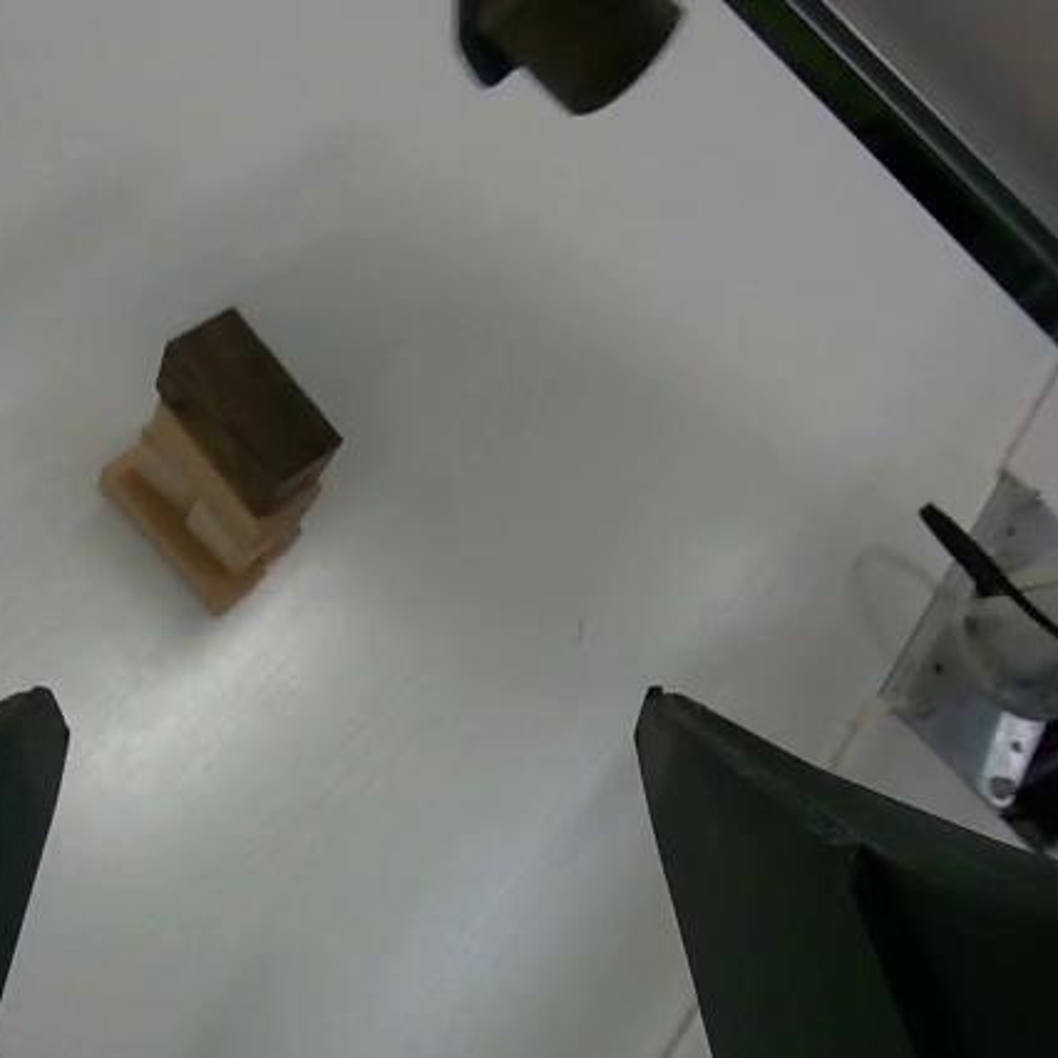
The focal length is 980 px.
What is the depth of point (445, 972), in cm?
38.4
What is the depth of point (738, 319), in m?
0.562
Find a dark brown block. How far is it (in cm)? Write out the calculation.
Position in the image: (227, 391)
Edges: (184, 335), (304, 484)
Span in pixels = √((304 - 184)² + (484 - 335)²) = 191 px
Real span ≈ 6.2 cm
Distance = focal length · real span / span in pixels = 980 · 6.2 / 191 = 31.8 cm
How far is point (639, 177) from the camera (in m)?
0.570
